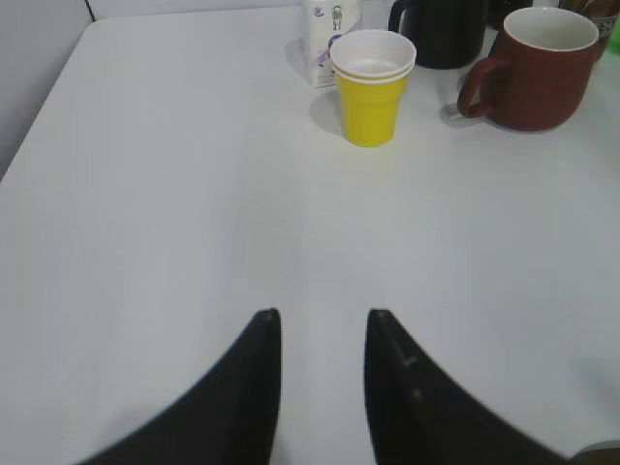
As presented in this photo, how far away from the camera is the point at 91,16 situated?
0.646 meters

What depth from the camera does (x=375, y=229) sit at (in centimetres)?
37.3

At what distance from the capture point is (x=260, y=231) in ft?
1.239

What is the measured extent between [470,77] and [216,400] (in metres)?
0.402

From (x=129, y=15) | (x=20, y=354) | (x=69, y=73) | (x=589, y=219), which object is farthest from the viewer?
(x=129, y=15)

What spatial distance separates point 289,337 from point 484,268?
148 millimetres

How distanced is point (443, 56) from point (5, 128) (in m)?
0.459

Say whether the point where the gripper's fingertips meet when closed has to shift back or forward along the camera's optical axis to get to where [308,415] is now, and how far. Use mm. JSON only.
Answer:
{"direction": "forward", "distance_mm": 160}

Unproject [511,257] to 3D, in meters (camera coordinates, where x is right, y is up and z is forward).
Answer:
(0.147, -0.030, 0.348)

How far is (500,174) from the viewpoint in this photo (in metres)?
0.408

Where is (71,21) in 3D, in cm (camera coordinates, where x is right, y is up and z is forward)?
(-29.6, 24.1, 59.6)

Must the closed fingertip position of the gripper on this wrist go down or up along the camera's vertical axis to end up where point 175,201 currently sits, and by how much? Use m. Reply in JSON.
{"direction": "up", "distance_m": 0.048}

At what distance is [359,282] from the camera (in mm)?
340

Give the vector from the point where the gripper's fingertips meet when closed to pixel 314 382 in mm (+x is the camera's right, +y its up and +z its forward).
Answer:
(0, -66, 173)

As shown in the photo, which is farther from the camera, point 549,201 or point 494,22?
point 494,22

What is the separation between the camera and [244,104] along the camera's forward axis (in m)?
0.499

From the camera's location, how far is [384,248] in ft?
1.180

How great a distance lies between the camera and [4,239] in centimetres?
38.5

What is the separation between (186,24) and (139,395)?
491mm

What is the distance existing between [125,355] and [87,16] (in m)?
0.508

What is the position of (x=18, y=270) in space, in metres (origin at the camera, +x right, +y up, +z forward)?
(-0.220, -0.041, 0.363)

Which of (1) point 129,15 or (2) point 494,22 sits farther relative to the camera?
(1) point 129,15

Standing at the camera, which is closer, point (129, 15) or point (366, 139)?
point (366, 139)

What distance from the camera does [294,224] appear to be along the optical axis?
381mm

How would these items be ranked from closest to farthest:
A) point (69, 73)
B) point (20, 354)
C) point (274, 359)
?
point (274, 359), point (20, 354), point (69, 73)

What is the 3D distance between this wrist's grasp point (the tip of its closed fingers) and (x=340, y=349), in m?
0.194

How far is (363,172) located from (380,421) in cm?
33.0
